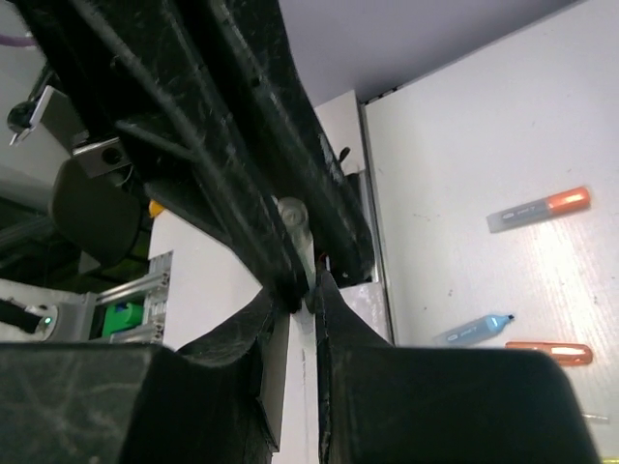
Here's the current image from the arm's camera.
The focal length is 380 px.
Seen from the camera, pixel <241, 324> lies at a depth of 9 cm.
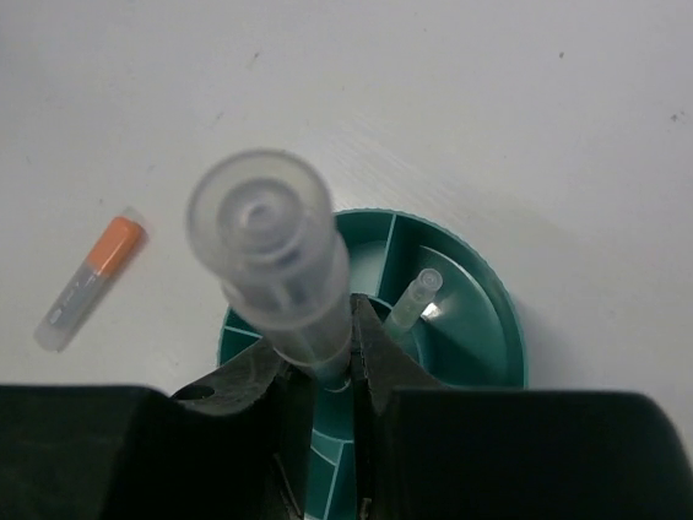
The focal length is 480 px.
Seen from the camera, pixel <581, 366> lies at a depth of 29 cm.
